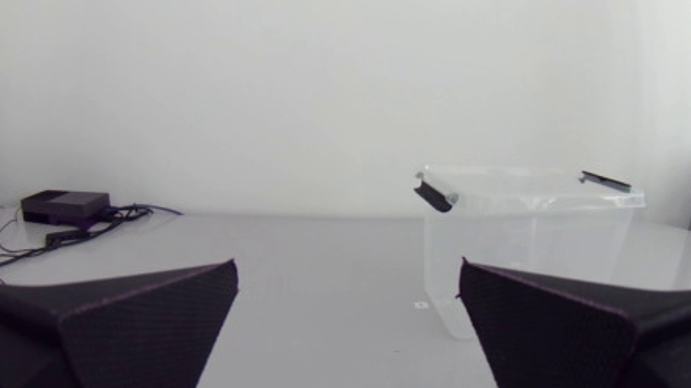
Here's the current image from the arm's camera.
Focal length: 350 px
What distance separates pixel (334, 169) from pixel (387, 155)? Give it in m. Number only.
0.124

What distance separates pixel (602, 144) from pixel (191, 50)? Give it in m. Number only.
1.121

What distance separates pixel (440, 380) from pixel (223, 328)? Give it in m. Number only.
0.249

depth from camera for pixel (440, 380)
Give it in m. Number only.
0.306

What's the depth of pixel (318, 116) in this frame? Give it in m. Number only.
0.762

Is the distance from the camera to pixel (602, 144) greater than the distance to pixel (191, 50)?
yes

